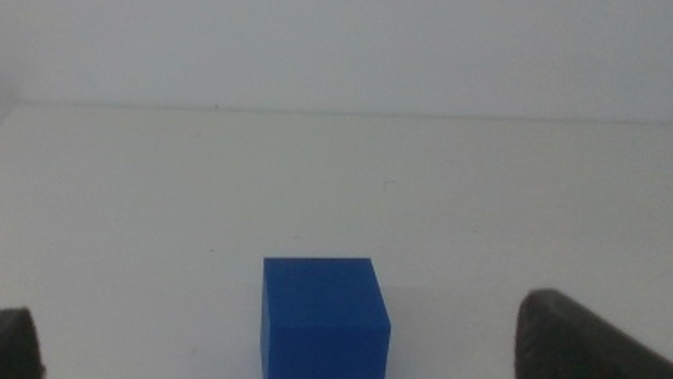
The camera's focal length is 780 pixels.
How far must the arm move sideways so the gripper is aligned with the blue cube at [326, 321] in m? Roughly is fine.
0.02 m right.
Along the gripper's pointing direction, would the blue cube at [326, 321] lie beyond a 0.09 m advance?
Yep.
